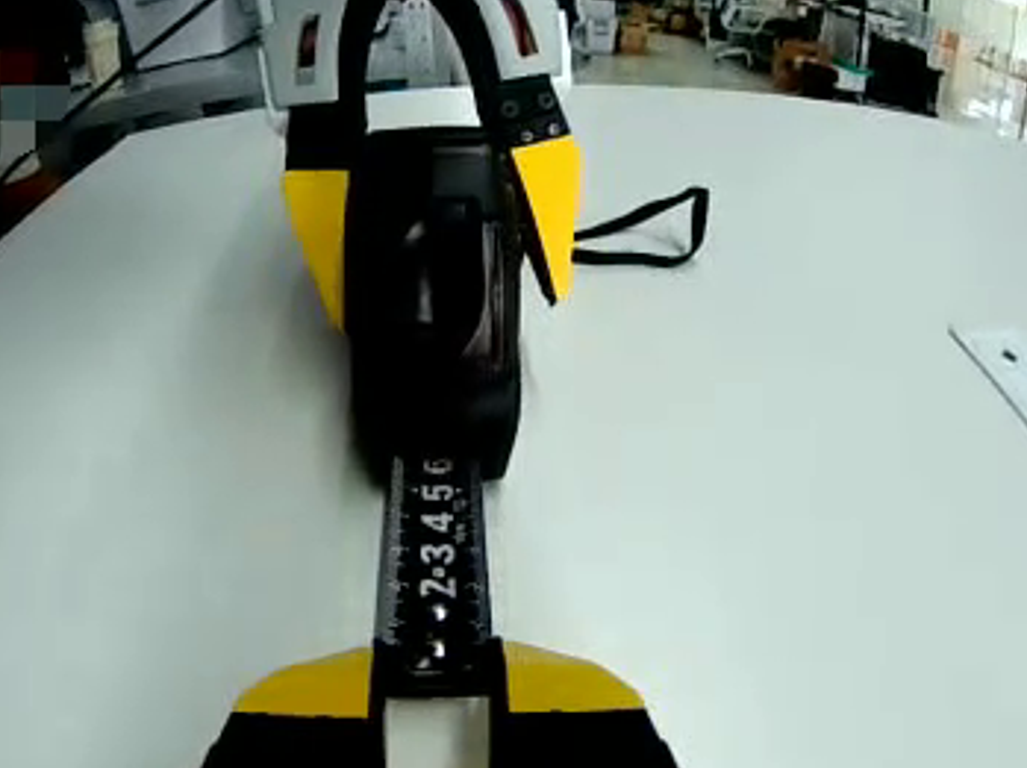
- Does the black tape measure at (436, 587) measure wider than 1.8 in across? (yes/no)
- No
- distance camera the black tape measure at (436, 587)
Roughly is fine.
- Roughly 5 in
